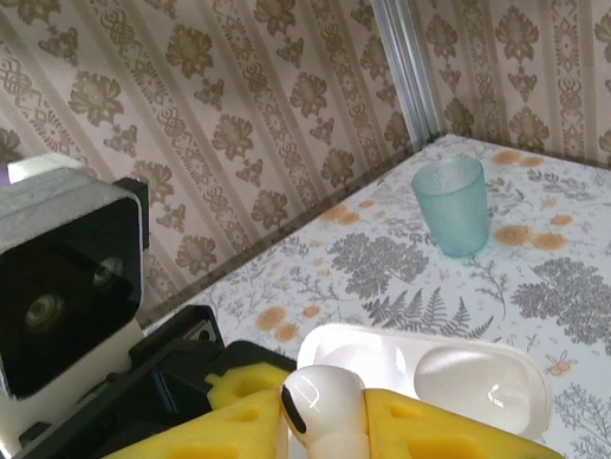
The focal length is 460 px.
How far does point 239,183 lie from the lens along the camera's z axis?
746mm

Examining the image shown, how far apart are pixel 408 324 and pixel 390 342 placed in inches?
15.13

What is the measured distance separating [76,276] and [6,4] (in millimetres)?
598

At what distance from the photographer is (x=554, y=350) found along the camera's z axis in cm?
38.9

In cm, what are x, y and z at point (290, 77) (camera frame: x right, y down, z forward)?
(-2.4, -23.7, 72.6)

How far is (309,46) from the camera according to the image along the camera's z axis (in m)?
0.723

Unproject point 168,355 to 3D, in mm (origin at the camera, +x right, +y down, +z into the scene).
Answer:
(-43, 39, 145)

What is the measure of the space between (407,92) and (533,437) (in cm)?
78.9

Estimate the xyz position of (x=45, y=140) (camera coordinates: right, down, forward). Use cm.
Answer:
(-33.9, -11.6, 60.9)

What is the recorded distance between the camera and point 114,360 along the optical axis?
0.150 m

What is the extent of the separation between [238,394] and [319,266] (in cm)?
49.2

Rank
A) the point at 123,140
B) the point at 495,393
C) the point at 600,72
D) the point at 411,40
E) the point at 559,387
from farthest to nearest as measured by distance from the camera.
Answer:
the point at 411,40, the point at 123,140, the point at 600,72, the point at 559,387, the point at 495,393

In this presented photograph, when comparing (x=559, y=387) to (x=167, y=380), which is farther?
(x=559, y=387)

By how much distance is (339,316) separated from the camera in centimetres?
52.9

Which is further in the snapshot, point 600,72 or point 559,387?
point 600,72

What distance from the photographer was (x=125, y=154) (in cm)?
65.8

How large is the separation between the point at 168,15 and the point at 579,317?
0.607 m

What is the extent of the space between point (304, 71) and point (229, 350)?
65.4 cm

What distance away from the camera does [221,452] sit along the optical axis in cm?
7.1

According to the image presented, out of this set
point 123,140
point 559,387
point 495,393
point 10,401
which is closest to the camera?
point 495,393

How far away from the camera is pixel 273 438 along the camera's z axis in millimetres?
70

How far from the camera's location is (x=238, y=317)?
602 mm
